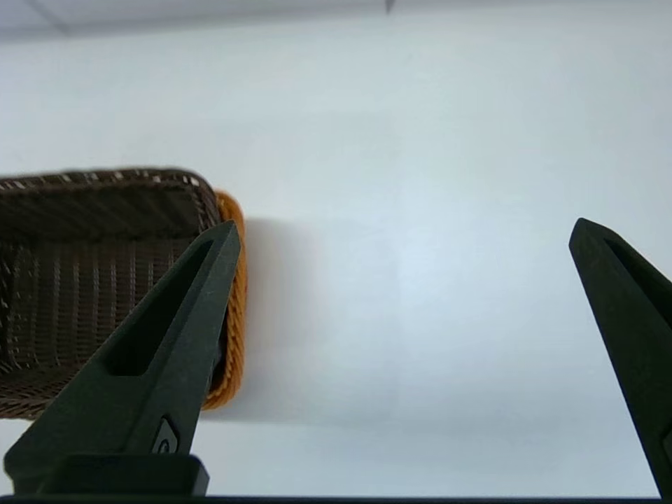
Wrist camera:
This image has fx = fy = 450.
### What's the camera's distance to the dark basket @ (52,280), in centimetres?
55.3 centimetres

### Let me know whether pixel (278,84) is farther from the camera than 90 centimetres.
No

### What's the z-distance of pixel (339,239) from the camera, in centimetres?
54.6 centimetres

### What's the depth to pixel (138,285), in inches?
21.1 inches

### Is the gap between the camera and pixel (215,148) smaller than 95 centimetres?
Yes

